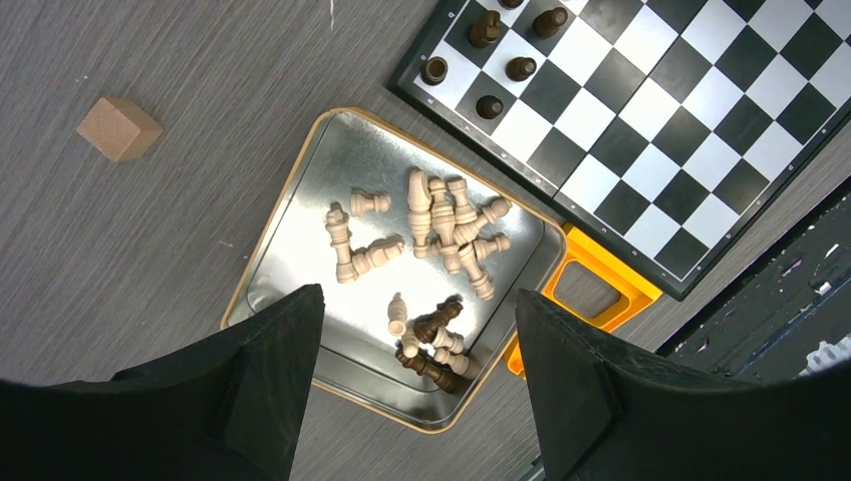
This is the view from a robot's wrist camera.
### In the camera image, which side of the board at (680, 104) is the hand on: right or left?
left

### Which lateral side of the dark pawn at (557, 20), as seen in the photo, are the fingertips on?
left

